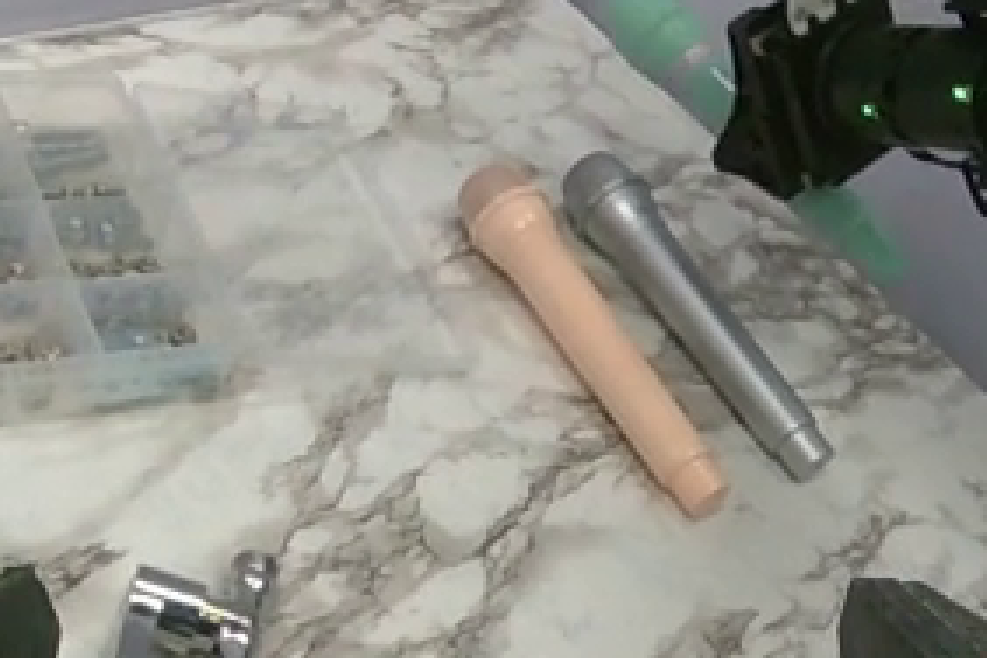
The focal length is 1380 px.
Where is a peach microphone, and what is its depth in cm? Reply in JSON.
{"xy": [509, 215], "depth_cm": 75.8}
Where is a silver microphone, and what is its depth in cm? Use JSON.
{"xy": [610, 201], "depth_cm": 80.6}
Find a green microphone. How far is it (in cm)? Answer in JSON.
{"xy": [656, 33], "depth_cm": 83.3}
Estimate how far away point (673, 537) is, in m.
0.70
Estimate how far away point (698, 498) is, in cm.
70.1
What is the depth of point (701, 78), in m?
0.82
